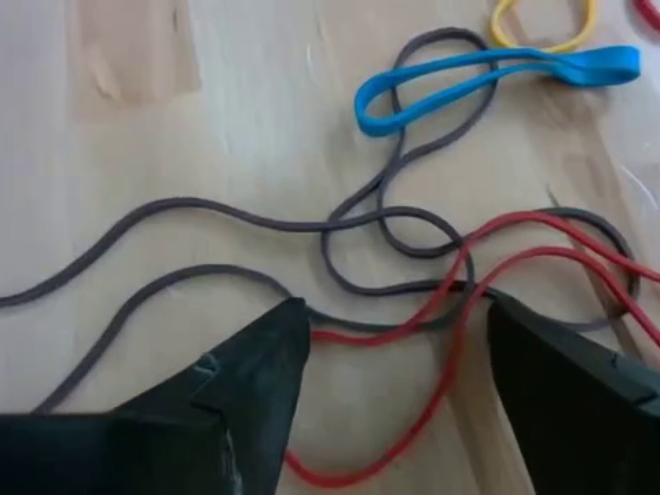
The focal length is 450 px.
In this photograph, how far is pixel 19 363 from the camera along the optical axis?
0.122 metres

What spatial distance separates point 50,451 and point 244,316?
0.083 m

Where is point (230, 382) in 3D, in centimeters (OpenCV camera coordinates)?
(-1.4, 2.0, 6.6)

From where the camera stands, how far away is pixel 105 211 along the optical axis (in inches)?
5.30

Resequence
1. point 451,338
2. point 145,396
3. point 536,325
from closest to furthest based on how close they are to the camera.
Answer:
point 145,396 → point 536,325 → point 451,338

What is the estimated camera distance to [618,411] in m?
0.059

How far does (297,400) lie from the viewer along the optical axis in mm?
104

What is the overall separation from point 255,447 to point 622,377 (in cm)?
5.7

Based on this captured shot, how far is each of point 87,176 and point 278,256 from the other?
0.066m

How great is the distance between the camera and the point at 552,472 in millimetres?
76

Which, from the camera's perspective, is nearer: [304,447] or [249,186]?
[304,447]

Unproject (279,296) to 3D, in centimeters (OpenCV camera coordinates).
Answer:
(-1.3, 1.3, 11.9)

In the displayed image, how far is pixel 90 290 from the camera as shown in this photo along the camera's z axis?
12.7cm

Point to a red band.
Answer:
[542,250]

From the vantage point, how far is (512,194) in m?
0.119

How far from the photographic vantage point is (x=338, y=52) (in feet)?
0.468

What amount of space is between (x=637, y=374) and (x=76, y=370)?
0.409ft

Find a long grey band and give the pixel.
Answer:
[136, 300]

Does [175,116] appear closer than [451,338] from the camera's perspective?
No

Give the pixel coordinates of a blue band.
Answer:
(488, 74)
